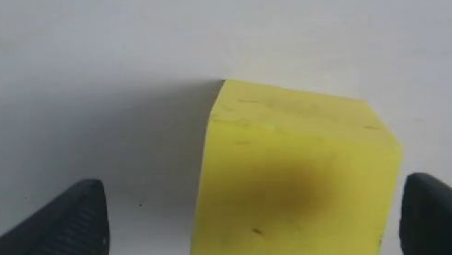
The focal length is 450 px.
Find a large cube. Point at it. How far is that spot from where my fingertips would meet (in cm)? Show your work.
Where the fingertips would meet: at (255, 210), depth ≈ 12.0 cm
Large cube: at (300, 166), depth ≈ 14.0 cm
Ahead = object depth − fingertip depth = 14.0 − 12.0 = 2.0 cm
Right of the fingertips ≈ 1.4 cm
Down from the fingertips ≈ -0.8 cm
Total distance = √(ahead² + right² + down²) = √(2.0² + 1.4² + (-0.8)²) = 2.6 cm
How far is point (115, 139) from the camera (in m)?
0.205
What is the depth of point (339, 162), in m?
0.140
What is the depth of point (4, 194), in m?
0.213
